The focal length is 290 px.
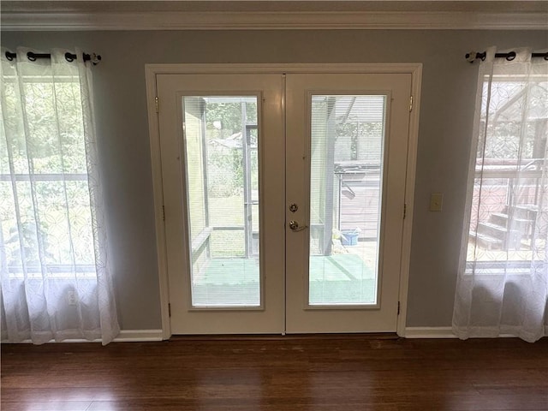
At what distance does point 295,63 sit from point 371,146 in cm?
74

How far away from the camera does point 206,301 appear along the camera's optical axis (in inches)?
86.1

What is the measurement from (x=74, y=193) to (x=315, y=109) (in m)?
1.68

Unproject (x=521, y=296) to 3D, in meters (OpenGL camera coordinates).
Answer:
(1.77, -0.65, -2.10)

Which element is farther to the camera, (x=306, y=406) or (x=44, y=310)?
(x=44, y=310)

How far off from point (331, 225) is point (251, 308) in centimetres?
86

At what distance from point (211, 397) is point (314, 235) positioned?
1171 millimetres

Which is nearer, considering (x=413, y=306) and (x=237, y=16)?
(x=237, y=16)

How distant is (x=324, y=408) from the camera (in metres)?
1.61

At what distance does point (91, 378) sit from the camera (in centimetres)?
183

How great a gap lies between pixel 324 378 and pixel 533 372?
1337 mm

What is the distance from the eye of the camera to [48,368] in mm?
1925

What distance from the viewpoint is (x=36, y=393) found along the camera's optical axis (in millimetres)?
1731

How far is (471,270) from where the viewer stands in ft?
6.68

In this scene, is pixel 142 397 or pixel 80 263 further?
pixel 80 263

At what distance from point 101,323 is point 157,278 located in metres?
0.47

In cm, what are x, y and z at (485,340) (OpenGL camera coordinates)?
(156, -100, -217)

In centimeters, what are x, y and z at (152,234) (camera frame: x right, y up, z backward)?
(-86, -20, -208)

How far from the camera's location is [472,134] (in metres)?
1.93

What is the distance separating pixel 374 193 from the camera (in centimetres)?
204

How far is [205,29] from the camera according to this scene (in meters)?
1.87
